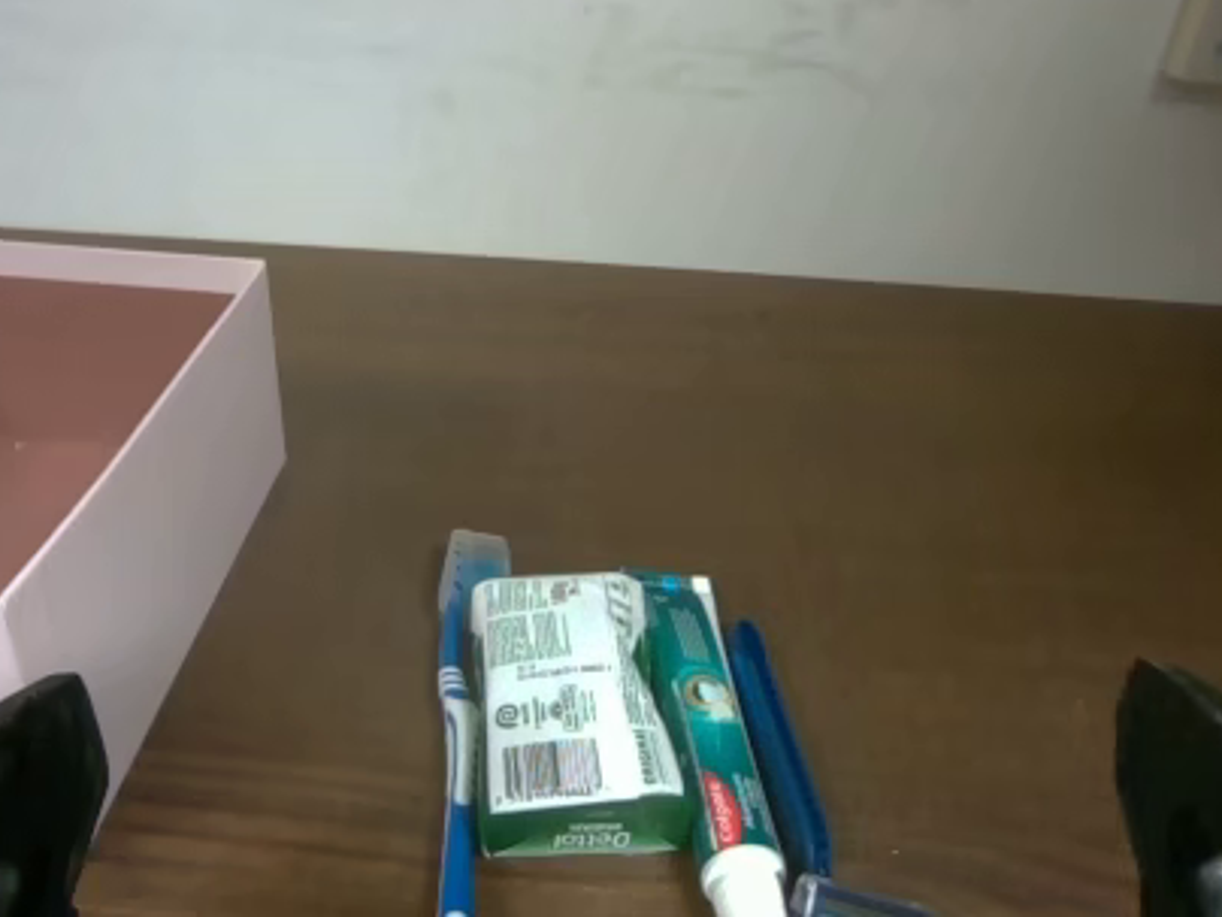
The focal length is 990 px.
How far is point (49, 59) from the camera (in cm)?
56.9
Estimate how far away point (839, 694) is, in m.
0.324
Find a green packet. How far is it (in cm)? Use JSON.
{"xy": [579, 794], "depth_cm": 25.1}
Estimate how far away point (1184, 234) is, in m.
0.616
